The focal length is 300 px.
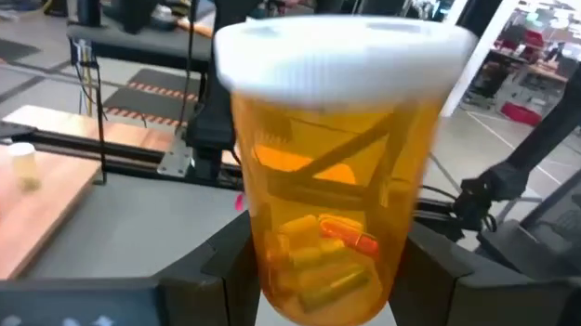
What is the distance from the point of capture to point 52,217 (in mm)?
394

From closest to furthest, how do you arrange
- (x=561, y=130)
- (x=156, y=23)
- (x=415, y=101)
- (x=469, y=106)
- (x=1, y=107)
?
(x=415, y=101)
(x=561, y=130)
(x=156, y=23)
(x=1, y=107)
(x=469, y=106)

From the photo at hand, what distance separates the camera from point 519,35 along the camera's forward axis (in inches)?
165.47

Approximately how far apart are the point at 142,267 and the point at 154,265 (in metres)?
0.02

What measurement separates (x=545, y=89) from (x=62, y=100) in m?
5.70

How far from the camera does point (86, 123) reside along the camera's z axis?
64.0cm

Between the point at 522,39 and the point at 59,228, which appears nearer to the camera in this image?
the point at 59,228

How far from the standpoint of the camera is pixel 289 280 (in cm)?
7.5

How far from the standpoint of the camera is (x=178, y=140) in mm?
654

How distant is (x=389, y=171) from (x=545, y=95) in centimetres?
563.5

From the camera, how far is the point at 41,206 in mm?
404

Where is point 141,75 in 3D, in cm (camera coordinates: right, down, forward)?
(-132.3, -77.8, 267.2)

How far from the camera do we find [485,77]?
4.60 m

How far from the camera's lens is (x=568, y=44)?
3935mm

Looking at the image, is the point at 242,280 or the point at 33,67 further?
the point at 33,67

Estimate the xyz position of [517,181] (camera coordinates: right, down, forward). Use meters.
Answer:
(0.498, 0.041, 0.651)

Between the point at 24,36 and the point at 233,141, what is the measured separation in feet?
11.39

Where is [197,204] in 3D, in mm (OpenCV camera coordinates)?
(-167, 75, 540)

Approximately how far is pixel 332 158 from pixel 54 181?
524 millimetres

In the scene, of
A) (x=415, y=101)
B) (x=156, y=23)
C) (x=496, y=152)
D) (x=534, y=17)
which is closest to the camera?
(x=415, y=101)

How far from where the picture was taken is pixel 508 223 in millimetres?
1529

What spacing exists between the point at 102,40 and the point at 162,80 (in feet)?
6.99

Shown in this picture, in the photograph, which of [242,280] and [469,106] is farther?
[469,106]
